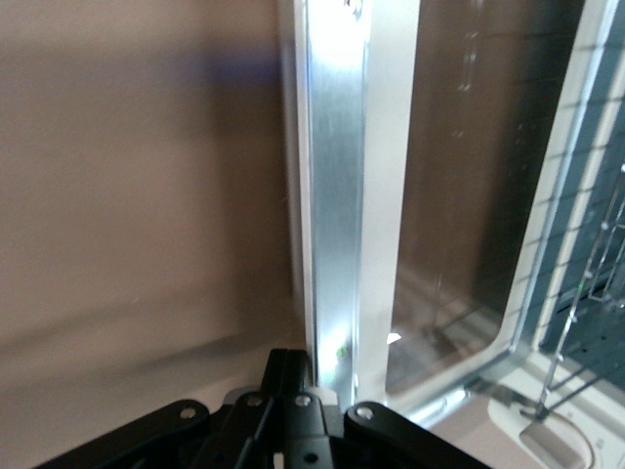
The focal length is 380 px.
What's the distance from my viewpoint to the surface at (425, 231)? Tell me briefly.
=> From the viewpoint of this photo, the surface at (425, 231) is 206 millimeters away.
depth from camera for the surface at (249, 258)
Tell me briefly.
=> Measured from the camera, the surface at (249, 258) is 164 millimeters away.
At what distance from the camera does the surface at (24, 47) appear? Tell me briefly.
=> Relative to the camera, the surface at (24, 47) sits at a depth of 102 millimeters.
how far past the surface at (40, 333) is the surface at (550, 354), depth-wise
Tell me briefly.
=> With the surface at (40, 333) set to zero depth, the surface at (550, 354) sits at 109 millimeters.
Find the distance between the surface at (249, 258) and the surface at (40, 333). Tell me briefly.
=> The distance of the surface at (249, 258) from the surface at (40, 333) is about 79 millimeters.
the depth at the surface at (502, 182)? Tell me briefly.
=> From where the picture was taken, the surface at (502, 182) is about 224 millimeters away.
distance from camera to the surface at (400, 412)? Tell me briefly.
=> From where the picture was taken, the surface at (400, 412) is about 194 millimeters away.
